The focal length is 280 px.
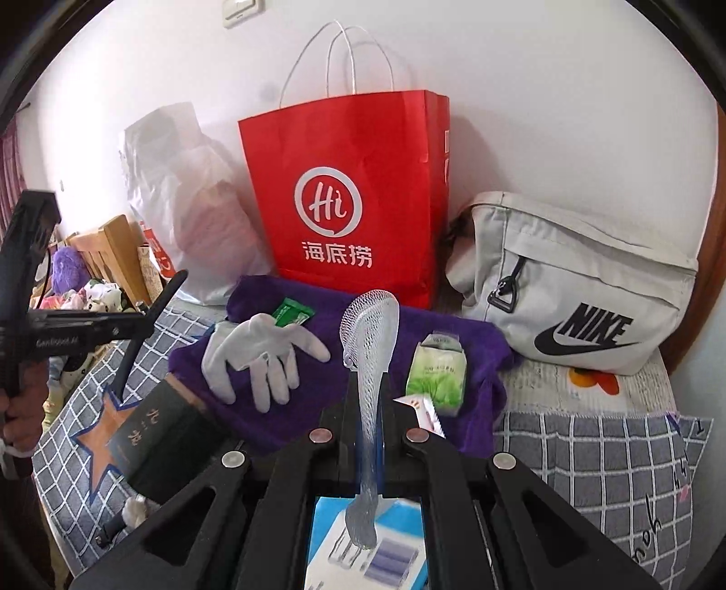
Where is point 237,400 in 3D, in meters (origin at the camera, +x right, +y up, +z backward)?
(-0.144, -0.100, -0.270)

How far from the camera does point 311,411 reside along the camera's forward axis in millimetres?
264

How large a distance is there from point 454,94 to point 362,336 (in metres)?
0.33

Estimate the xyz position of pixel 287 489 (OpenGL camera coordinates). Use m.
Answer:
(-0.019, -0.043, -0.055)

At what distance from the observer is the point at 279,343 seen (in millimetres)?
288

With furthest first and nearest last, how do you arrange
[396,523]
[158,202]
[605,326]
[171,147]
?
1. [158,202]
2. [171,147]
3. [605,326]
4. [396,523]

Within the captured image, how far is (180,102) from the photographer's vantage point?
0.738 feet

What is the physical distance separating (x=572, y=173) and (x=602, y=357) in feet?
0.78

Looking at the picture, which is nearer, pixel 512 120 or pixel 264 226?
pixel 512 120

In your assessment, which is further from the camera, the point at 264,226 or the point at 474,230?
the point at 264,226

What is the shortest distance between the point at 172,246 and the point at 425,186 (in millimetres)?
328

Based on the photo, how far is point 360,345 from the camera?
0.12 m

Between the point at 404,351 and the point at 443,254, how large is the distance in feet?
0.43

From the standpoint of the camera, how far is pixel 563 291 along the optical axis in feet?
0.76

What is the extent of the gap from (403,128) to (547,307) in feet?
0.74

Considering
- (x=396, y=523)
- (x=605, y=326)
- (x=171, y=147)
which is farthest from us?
(x=171, y=147)

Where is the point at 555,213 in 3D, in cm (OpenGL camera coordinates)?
(18.4, 9.5, -22.0)

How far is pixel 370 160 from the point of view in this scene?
9.60 inches

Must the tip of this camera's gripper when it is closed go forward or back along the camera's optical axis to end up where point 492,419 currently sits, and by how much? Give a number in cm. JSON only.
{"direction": "forward", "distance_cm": 8.8}

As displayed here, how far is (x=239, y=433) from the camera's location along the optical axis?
0.744 feet

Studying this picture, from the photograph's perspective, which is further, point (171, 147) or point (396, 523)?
point (171, 147)

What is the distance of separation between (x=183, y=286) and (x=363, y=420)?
1.333 feet

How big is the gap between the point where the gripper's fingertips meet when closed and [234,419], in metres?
0.17

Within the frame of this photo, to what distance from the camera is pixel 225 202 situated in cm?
35.6

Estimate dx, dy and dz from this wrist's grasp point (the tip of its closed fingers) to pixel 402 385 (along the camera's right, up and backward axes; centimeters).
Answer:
(3.3, -4.3, -15.1)

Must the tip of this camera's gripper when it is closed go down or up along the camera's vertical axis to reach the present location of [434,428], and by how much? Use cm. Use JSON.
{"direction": "down", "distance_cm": 6.5}

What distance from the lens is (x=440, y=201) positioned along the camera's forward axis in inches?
11.66
